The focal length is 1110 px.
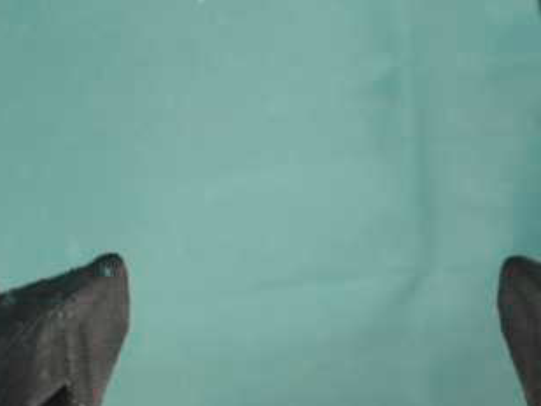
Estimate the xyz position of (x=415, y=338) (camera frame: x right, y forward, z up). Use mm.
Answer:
(63, 481, -59)

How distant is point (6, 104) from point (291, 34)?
0.112m

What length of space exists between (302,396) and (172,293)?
77mm

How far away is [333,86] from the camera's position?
0.429 meters

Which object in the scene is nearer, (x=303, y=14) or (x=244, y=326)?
(x=303, y=14)

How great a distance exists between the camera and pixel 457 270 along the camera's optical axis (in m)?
0.467

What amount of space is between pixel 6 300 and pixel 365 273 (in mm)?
336

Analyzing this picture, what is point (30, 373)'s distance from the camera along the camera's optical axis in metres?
0.126

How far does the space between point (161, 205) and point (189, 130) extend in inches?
1.37

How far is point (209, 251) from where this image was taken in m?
0.460

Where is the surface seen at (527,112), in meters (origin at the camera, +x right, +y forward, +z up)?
(0.101, 0.436, 0.035)

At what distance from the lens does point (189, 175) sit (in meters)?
0.444

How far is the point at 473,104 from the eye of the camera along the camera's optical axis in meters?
0.434

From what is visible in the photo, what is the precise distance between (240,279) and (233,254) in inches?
0.48

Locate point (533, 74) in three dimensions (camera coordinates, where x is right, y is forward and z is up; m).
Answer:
(0.101, 0.430, 0.050)

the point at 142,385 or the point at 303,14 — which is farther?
the point at 142,385

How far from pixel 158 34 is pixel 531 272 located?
11.30 inches

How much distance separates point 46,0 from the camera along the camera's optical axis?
16.19 inches

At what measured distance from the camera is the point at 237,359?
1.588 ft

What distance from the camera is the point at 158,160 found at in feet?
1.445

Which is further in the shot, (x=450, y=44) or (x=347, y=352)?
(x=347, y=352)
